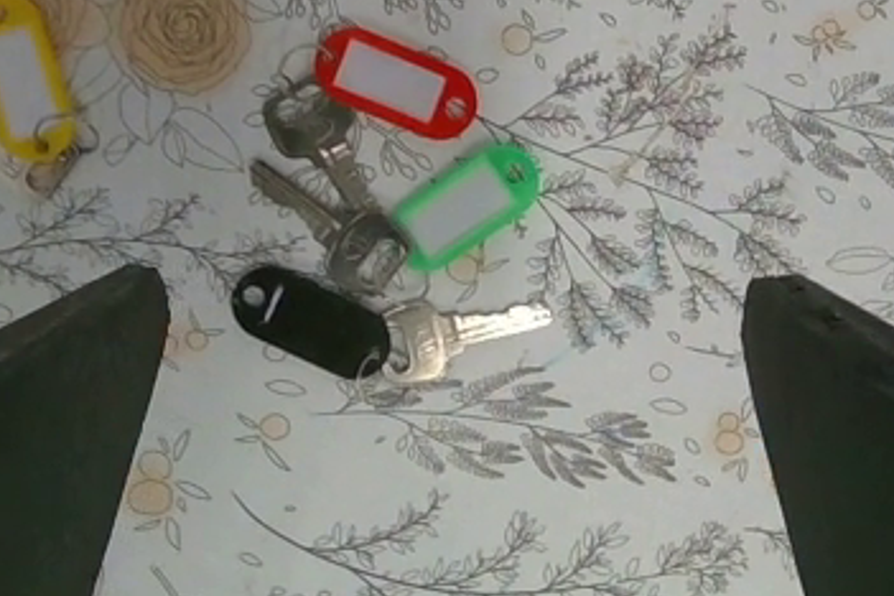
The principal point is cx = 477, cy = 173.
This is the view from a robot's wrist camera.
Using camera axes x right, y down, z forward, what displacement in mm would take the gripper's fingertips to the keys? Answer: (-27, -6, 140)
